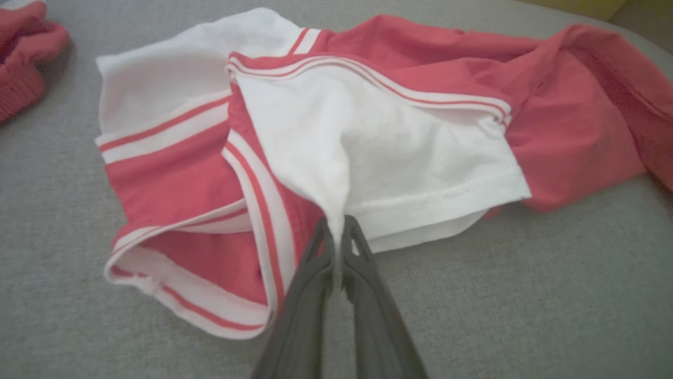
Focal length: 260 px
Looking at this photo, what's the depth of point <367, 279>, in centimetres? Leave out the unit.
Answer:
7.3
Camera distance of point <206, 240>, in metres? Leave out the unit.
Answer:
0.118
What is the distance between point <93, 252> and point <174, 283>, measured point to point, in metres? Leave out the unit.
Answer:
0.045
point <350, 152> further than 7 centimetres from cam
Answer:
yep
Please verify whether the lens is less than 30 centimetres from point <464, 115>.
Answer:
yep
